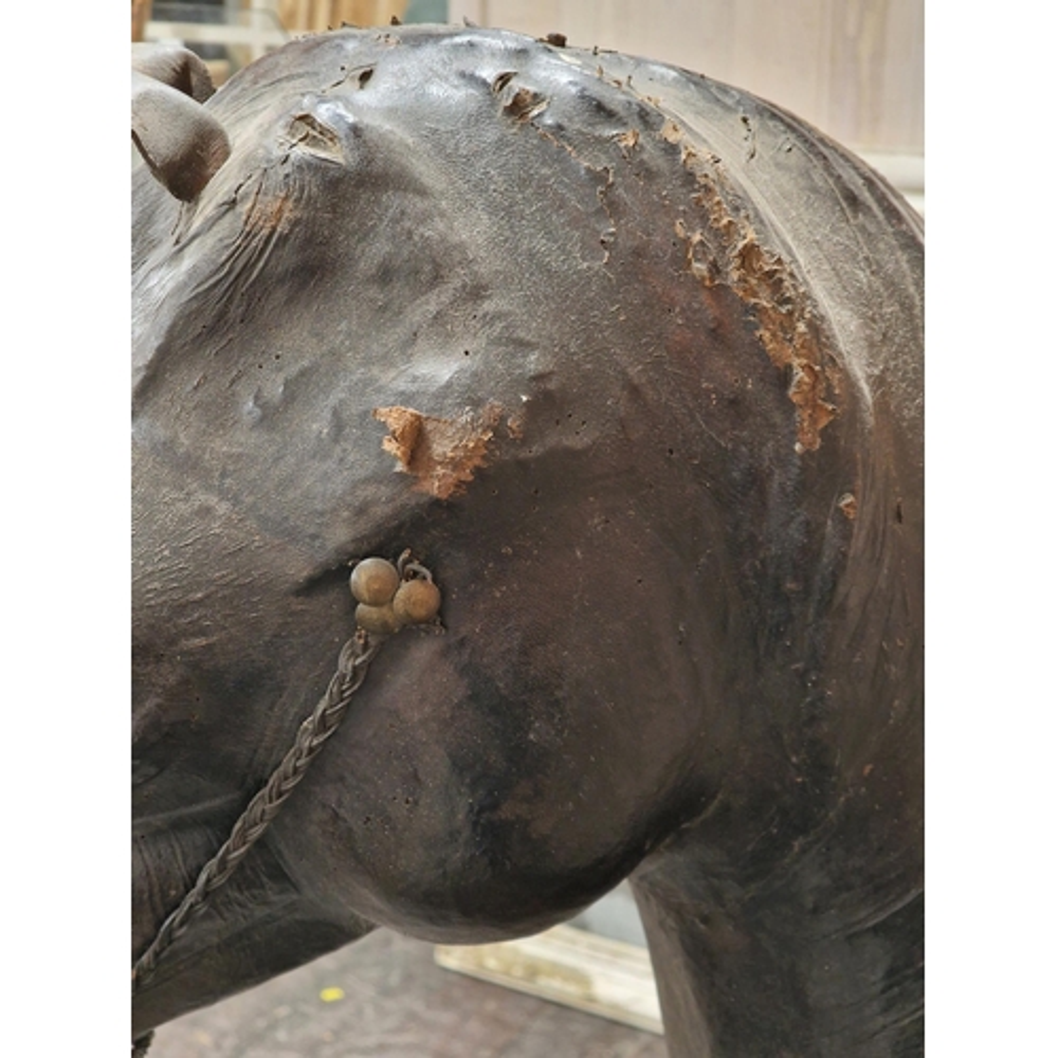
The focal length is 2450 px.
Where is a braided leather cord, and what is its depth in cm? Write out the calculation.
Location: (263, 803)
Edges: (136, 1056), (373, 642)
Size in the image = √((373 - 136)² + (1056 - 642)²) = 477 px
Actual size ≈ 16.0 cm
Depth = focal length × actual size / size in the image = 2450 × 16.0 / 477 = 82.2 cm
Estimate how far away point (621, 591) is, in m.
0.813
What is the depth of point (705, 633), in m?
0.830
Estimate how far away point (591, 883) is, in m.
0.847
